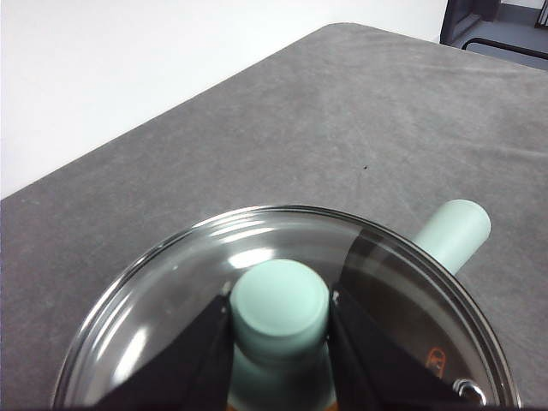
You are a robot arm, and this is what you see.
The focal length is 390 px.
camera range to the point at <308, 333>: 105 millimeters
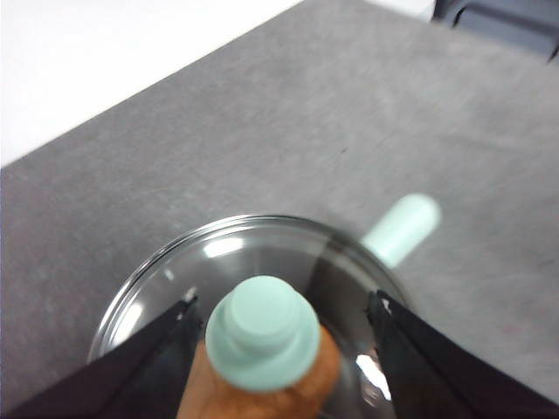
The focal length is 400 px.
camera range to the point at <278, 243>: 242 millimeters
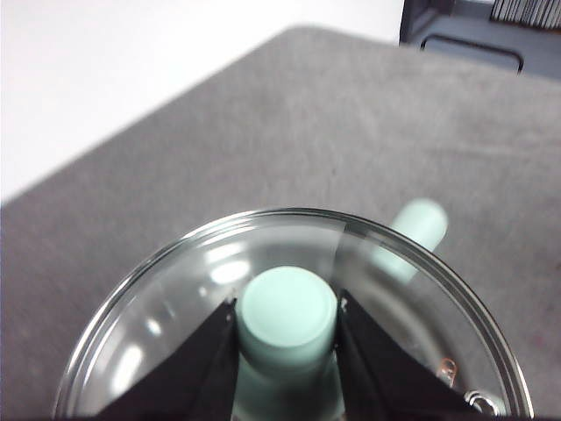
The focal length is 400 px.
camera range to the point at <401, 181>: 462 millimeters
